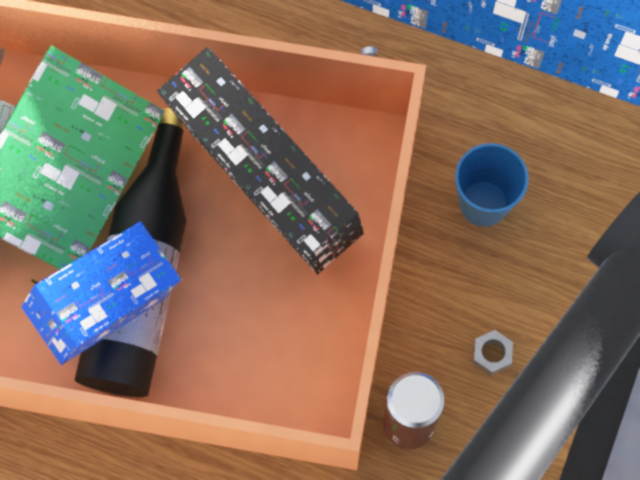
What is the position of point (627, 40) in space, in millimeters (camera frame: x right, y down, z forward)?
(378, -245, 1770)

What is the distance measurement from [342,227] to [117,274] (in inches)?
8.60

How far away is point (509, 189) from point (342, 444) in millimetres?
351

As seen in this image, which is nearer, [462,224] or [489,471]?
[489,471]

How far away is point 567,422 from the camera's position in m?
1.08

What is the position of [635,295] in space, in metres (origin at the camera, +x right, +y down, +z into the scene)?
(0.252, 0.044, 1.149)

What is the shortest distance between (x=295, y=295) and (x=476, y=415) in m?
0.23

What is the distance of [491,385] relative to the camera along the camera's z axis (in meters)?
1.49

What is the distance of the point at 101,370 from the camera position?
1415 millimetres

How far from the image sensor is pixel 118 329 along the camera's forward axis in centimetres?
142.7

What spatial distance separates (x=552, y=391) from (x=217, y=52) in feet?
1.95

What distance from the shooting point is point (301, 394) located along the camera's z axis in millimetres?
1483

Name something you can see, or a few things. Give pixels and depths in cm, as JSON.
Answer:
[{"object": "box", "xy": [262, 160], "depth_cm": 135.7}, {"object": "book", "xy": [68, 157], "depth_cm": 146.2}]

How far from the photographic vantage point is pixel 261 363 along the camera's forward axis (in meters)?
1.49

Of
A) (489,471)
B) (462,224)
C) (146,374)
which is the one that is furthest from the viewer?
(462,224)

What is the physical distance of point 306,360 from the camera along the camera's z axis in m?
1.49

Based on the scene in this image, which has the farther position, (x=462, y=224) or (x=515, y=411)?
(x=462, y=224)

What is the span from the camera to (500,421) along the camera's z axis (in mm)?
1062
